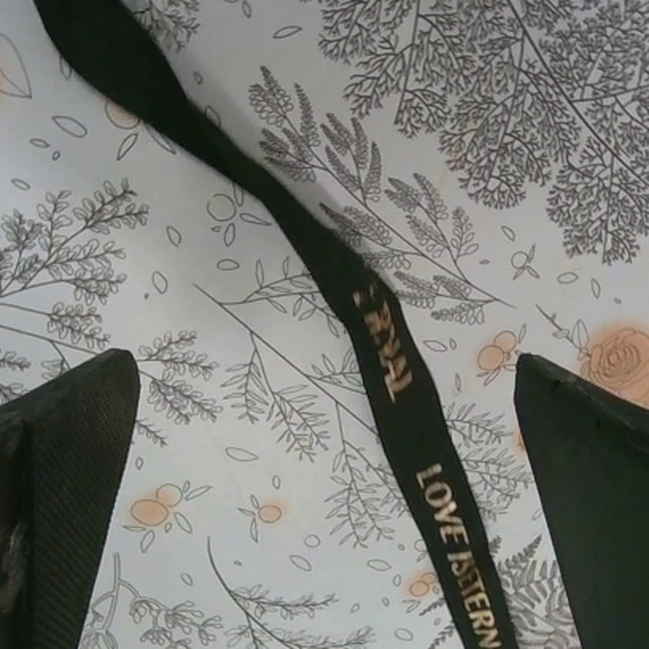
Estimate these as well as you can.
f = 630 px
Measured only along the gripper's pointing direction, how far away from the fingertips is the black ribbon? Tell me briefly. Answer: The black ribbon: 6.8 cm.
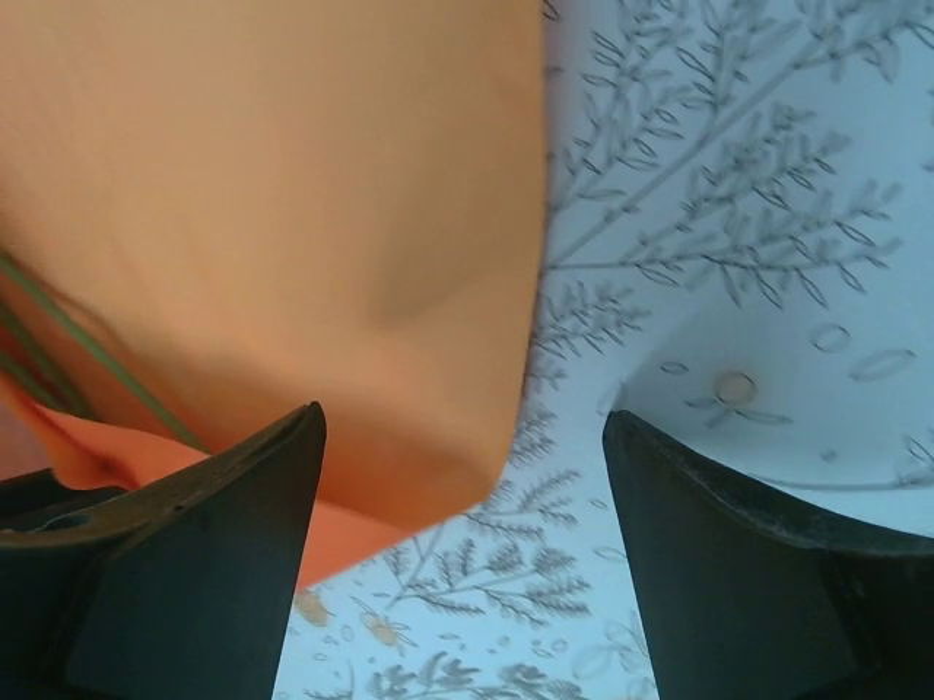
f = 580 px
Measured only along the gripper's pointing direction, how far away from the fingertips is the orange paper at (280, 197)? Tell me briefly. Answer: The orange paper: 5.9 cm.
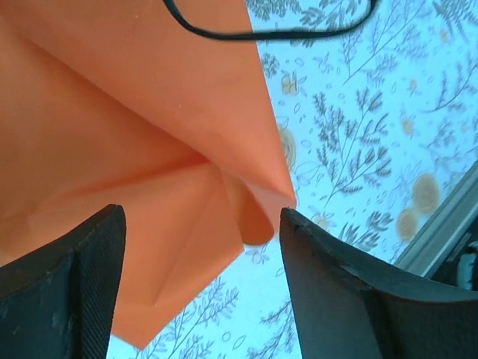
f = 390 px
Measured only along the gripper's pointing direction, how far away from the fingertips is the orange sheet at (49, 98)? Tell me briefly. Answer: The orange sheet at (49, 98): 7.6 cm.
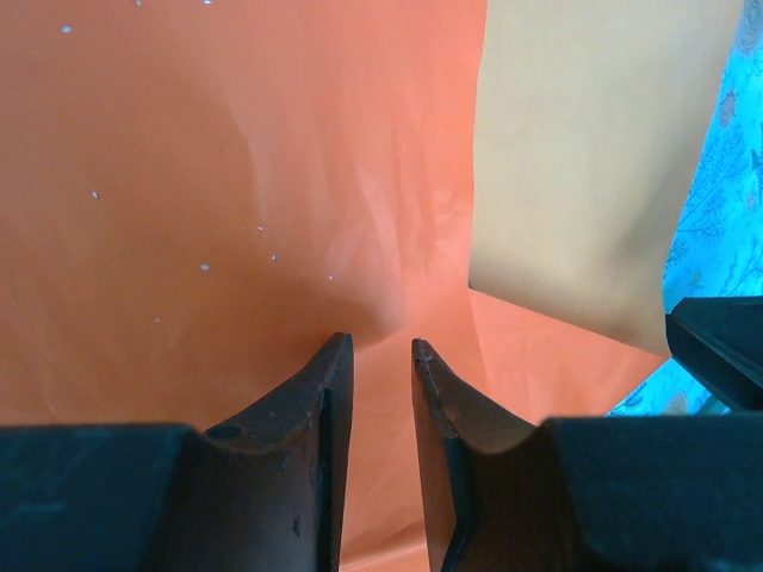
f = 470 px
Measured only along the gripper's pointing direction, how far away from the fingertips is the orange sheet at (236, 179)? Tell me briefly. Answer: The orange sheet at (236, 179): 3.3 cm.
